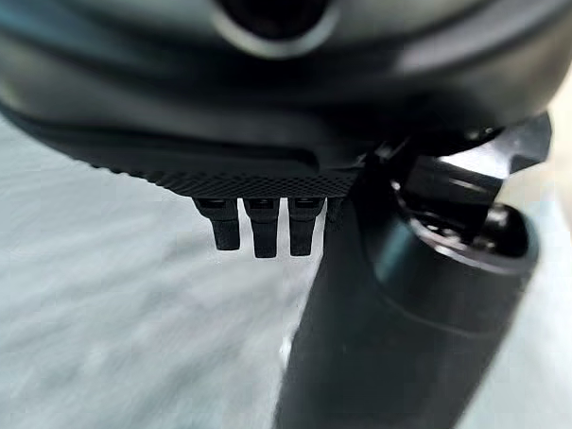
- Depth estimate for point (x=316, y=47), please.
- About 43 mm
- Point (x=330, y=300) or point (x=6, y=37), farther from camera?
- Point (x=330, y=300)
- How far away from the viewer does point (x=427, y=365) sit?
- About 59 mm
- What is the depth value of point (x=70, y=88)?
- About 47 mm
